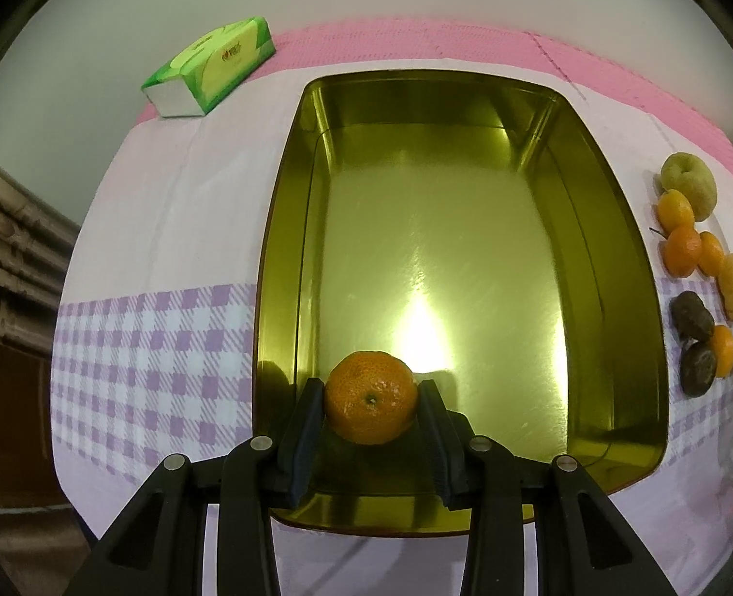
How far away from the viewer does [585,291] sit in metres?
0.142

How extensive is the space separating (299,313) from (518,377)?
116 mm

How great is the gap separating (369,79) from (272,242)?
0.128 meters

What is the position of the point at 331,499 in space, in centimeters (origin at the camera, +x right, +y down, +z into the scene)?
(-1.6, 9.2, 11.3)

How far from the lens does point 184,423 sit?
141 millimetres

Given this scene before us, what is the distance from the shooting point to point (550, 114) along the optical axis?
0.499ft

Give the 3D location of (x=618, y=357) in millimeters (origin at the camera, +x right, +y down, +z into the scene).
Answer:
(138, 31, 118)

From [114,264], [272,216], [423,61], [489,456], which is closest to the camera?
[489,456]

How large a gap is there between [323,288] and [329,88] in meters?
0.131

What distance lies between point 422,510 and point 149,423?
171 millimetres

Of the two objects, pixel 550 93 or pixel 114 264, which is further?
pixel 114 264

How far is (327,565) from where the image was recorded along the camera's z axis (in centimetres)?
11.1

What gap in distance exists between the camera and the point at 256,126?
0.211 meters

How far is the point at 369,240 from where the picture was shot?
16.2 cm

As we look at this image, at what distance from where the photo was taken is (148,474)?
13.2 cm

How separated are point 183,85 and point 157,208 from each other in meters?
0.132

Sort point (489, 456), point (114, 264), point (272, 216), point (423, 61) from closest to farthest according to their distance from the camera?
point (489, 456) → point (272, 216) → point (114, 264) → point (423, 61)

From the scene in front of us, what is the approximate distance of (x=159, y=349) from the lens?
6.17 inches

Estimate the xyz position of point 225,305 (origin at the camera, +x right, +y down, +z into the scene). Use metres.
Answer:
(-0.082, 0.004, 0.160)

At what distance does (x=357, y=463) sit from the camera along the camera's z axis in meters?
0.127

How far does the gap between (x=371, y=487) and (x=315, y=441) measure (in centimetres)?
5.4

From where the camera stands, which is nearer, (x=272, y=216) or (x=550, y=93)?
(x=272, y=216)

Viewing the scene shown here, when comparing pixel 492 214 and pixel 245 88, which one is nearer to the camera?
pixel 492 214
